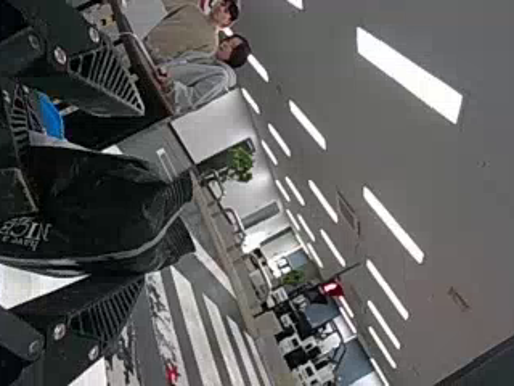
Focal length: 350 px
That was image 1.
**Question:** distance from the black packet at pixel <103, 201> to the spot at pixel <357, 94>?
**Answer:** The direct distance between the black packet at pixel <103, 201> and the spot at pixel <357, 94> works out to 4.15 m.

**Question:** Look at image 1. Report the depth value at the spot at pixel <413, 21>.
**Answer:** Relative to the camera, the spot at pixel <413, 21> sits at a depth of 2.60 m.

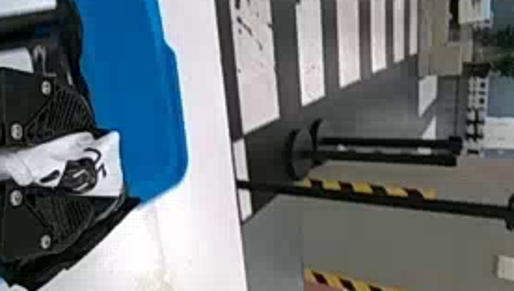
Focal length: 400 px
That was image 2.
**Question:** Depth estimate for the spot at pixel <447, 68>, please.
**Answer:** From the viewpoint of this photo, the spot at pixel <447, 68> is 6.28 m away.

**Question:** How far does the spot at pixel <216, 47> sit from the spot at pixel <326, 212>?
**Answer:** Going straight from the spot at pixel <326, 212> to the spot at pixel <216, 47> covers 2.17 m.

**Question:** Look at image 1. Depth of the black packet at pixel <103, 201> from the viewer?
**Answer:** The distance between the lens and the black packet at pixel <103, 201> is 0.18 m.

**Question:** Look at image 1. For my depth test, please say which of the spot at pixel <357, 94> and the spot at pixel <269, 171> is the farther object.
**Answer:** Of the spot at pixel <357, 94> and the spot at pixel <269, 171>, the one farther from the camera is the spot at pixel <269, 171>.

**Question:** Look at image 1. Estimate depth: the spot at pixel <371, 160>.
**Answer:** The distance from the camera to the spot at pixel <371, 160> is 4.45 m.

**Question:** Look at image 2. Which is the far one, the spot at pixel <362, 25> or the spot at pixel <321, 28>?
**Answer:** When the spot at pixel <362, 25> and the spot at pixel <321, 28> are compared by camera distance, the farther is the spot at pixel <362, 25>.

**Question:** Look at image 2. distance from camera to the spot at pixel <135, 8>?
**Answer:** The spot at pixel <135, 8> sits 0.33 m from the camera.

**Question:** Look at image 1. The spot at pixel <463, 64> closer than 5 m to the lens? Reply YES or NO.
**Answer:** YES

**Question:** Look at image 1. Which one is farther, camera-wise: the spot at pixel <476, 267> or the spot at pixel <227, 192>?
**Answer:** Between the spot at pixel <476, 267> and the spot at pixel <227, 192>, the more distant from the lens is the spot at pixel <227, 192>.

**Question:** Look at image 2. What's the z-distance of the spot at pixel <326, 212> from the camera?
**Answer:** Along the camera's viewing axis, the spot at pixel <326, 212> is 2.57 m out.

